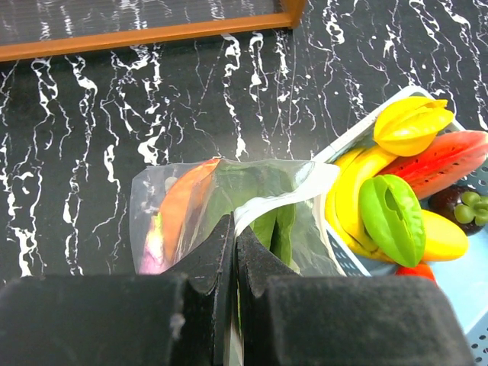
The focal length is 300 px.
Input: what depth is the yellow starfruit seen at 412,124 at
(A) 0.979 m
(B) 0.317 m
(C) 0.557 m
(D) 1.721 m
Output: (B)
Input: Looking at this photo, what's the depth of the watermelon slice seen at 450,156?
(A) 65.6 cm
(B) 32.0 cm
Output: (B)
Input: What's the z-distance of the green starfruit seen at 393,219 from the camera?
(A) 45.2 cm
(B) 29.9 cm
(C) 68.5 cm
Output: (B)
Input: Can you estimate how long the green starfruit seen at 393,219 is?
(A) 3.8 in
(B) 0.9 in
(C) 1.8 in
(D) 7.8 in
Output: (A)
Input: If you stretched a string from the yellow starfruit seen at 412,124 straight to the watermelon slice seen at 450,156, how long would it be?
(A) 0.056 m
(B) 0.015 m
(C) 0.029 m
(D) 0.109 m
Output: (A)
